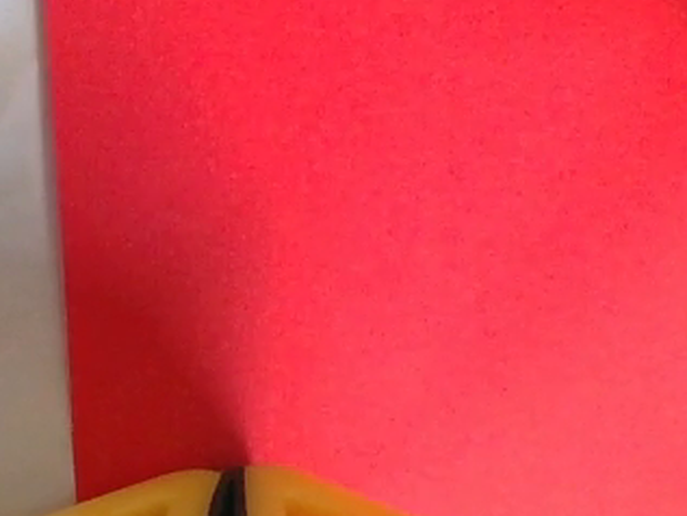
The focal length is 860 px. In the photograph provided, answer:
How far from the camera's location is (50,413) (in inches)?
3.13

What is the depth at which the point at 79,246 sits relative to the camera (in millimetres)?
76

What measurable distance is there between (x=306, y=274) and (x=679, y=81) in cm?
5.9

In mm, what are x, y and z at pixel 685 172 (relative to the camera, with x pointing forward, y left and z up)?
(124, -46, 12)

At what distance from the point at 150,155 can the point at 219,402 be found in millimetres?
28

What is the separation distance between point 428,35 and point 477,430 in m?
0.052

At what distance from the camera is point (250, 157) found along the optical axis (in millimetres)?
84

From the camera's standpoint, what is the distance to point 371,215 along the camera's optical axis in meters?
0.095

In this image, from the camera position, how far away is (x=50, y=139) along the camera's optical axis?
72mm

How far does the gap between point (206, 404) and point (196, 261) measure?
0.052 feet

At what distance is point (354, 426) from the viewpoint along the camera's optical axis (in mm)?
102

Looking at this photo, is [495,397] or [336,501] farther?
[495,397]

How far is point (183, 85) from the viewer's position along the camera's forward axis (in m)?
0.078

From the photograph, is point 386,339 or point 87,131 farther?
point 386,339

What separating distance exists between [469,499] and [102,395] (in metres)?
0.056

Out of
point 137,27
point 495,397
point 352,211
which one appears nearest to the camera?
point 137,27

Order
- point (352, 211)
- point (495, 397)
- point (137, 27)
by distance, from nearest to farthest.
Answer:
point (137, 27)
point (352, 211)
point (495, 397)

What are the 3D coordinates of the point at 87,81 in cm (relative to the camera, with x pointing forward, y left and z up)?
(7.2, 2.3, 1.6)

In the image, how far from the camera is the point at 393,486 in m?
0.109

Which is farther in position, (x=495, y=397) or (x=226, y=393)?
(x=495, y=397)

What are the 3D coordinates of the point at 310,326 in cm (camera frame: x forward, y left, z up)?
(9.5, 0.4, -0.7)

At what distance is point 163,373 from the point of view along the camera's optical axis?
0.085 meters
